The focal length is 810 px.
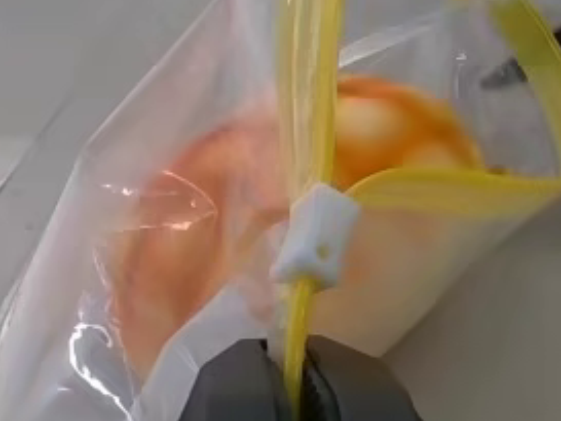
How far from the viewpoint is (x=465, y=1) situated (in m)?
0.196

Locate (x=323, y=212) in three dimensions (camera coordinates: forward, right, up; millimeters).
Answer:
(96, 5, -1)

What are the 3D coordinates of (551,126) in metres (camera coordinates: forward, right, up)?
(0.184, 0.058, 0.018)

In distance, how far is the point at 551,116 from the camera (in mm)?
185

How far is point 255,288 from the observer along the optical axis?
0.102 meters

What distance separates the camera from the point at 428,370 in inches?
7.27

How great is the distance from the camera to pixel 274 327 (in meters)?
0.093

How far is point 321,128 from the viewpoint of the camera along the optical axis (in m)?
0.107

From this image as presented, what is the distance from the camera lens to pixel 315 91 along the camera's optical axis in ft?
0.362

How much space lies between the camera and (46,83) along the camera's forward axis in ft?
1.127
